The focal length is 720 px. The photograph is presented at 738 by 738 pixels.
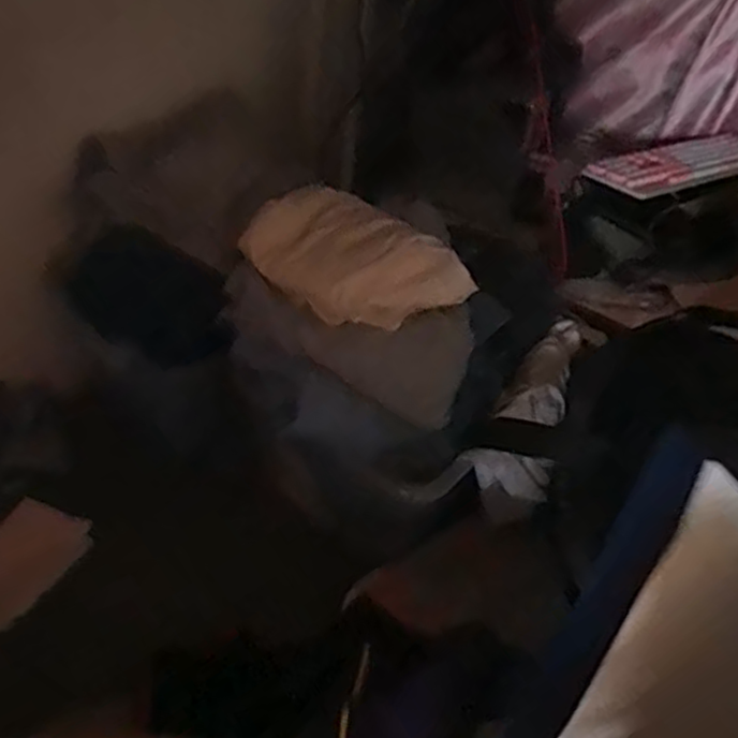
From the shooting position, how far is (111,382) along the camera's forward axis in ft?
3.09

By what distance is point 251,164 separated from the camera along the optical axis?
3.080 feet

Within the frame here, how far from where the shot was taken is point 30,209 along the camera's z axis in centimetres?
82.7

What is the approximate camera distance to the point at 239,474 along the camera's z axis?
34.55 inches

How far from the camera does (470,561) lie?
1.04 meters

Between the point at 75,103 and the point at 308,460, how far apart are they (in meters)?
0.51

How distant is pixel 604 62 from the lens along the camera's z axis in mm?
1456

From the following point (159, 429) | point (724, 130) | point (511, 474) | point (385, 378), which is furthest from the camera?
point (724, 130)

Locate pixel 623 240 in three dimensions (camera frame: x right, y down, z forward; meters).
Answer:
(0.403, -0.203, 1.204)

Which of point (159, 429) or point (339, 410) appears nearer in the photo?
point (339, 410)

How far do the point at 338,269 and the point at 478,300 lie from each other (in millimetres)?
190

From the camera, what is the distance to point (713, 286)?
114.5cm

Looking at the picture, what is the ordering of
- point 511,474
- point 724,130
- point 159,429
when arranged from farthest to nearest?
point 724,130 → point 159,429 → point 511,474

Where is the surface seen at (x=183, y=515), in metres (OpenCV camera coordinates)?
(-0.232, 0.183, 0.881)

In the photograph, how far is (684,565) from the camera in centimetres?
41.2

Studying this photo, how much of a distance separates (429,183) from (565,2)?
526 mm

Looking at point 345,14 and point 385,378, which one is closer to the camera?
point 385,378

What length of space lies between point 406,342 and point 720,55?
38.87 inches

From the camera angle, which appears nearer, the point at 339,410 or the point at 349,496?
the point at 339,410

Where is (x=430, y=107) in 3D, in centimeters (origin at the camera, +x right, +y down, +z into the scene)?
(9.5, -41.4, 118.4)

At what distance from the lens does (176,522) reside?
2.889 feet

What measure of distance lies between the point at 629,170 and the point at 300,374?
73.5 centimetres

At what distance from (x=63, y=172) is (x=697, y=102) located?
3.787 feet
